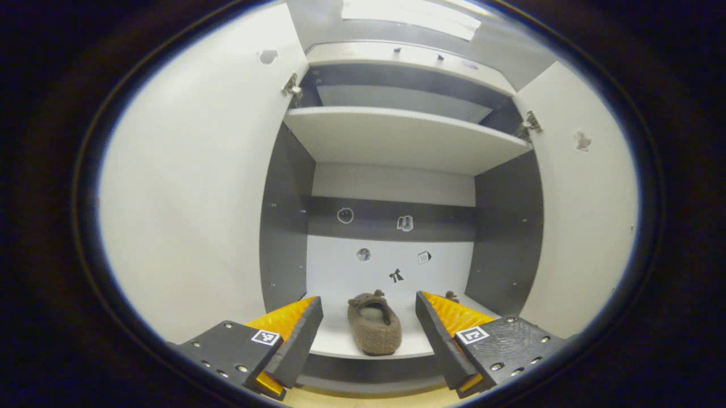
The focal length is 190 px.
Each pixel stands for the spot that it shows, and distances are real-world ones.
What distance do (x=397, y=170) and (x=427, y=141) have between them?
158 millimetres

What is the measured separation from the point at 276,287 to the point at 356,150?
0.378 m

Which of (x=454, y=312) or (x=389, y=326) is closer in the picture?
(x=454, y=312)

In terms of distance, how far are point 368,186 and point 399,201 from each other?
0.092m

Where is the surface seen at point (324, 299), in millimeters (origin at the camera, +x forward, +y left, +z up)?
(431, 105, -292)

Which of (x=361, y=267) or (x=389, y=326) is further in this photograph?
(x=361, y=267)

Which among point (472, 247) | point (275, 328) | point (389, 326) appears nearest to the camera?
point (275, 328)

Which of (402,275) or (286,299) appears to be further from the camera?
(402,275)

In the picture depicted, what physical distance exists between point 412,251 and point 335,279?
22.3cm

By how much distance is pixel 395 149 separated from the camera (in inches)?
15.28

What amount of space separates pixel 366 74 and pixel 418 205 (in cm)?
38.7

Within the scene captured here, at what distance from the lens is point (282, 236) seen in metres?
0.326

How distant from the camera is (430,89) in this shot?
31.7 centimetres

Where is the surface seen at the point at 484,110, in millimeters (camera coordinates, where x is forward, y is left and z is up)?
(342, -329, 293)

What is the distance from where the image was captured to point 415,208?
0.462 metres

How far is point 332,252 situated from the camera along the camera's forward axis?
1.497 ft

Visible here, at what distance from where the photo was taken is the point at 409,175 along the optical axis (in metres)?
0.477

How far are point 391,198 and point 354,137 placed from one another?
20.5 cm

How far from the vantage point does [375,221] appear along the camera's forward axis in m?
0.461

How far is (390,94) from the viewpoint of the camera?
1.157 ft

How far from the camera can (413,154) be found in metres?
0.399

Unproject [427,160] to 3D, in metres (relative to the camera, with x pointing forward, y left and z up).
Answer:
(0.420, -0.164, 0.131)

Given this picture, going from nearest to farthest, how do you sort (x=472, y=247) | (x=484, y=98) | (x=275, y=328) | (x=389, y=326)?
(x=275, y=328), (x=389, y=326), (x=484, y=98), (x=472, y=247)
